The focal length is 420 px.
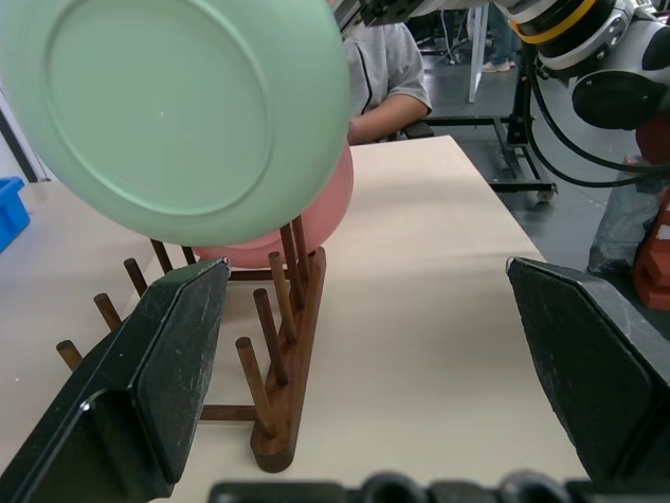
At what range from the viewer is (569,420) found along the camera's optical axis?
0.252ft

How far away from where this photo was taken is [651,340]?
6.5 centimetres

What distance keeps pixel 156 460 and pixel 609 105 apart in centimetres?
39.0

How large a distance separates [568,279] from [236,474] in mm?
242

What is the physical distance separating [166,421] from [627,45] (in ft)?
1.267

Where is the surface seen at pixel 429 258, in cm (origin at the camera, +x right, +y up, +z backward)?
(9.3, -0.7, -41.4)

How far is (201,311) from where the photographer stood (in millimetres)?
85

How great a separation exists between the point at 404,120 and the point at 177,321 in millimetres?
979

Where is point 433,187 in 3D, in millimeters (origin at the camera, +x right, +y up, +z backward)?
(128, 83, -543)

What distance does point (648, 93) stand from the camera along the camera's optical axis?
1.010ft

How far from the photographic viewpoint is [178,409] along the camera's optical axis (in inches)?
2.77

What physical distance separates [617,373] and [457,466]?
20.9 centimetres

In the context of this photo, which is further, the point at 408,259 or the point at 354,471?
the point at 408,259

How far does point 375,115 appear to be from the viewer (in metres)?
0.969

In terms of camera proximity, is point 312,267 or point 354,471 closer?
point 354,471

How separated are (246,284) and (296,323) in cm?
8.7

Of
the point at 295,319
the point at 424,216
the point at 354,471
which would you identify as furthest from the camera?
the point at 424,216

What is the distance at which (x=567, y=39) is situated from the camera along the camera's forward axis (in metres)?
0.310

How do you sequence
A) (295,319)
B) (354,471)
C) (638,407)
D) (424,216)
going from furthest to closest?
(424,216) → (295,319) → (354,471) → (638,407)

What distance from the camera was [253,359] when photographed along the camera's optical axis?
232 mm

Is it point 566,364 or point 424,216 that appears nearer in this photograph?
point 566,364

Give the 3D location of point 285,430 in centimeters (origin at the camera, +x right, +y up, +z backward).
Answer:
(-3.1, -11.1, -25.8)

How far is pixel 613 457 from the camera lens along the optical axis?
0.218ft
